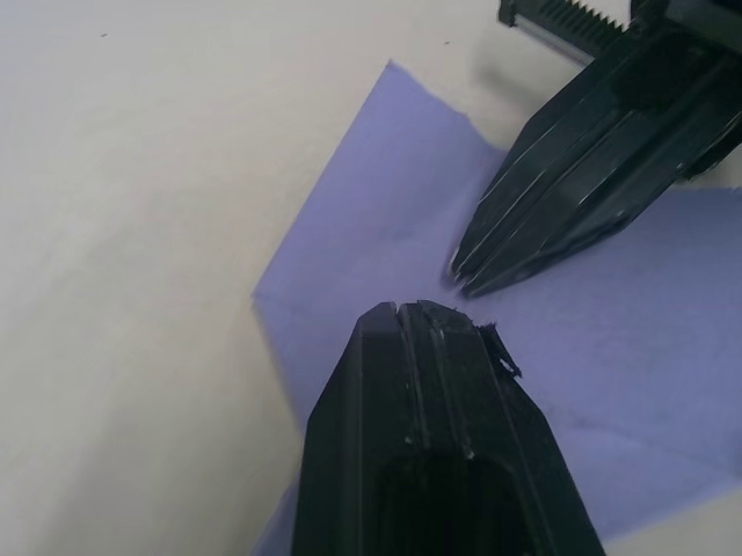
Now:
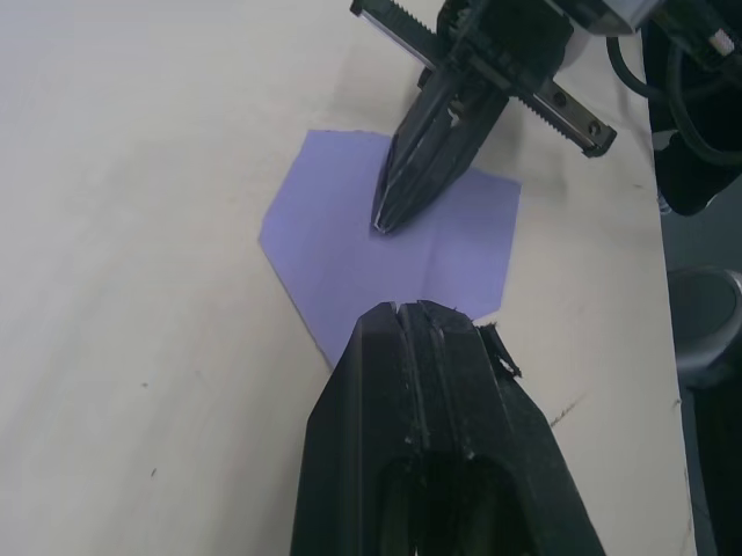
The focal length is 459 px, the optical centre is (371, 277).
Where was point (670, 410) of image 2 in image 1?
out of view
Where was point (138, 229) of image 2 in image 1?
[121, 314]
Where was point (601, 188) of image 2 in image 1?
out of view
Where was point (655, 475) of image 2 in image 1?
out of view
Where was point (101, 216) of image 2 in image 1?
[61, 287]
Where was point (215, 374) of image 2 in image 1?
out of view
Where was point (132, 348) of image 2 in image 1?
out of view
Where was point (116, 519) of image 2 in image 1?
out of view
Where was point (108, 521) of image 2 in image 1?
out of view
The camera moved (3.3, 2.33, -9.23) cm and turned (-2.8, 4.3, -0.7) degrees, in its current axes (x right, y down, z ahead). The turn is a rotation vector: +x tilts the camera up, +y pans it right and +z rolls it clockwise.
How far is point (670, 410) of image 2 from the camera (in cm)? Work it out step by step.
Match in image 1: out of view, so can't triangulate
Depth by eye ≈ 15.9 cm
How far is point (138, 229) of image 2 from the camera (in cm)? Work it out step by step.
Match in image 1: (121, 314)
Lens distortion: small
With the camera's turn undone = (121, 314) rotated by (2.8, -4.3, 0.7) degrees = (75, 289)
Parallax in x = 75 - 138 = -63 px
Pixels from centre = 75 - 371 = -296 px
Depth = (focal length × move right - pixels from centre × move ahead) / parallax = (459 × 3.3 - (-296) × (-9.23)) / (-63) = (1514.7 - 2732.08) / (-63) = -1217.38 / (-63) = 19.3 cm
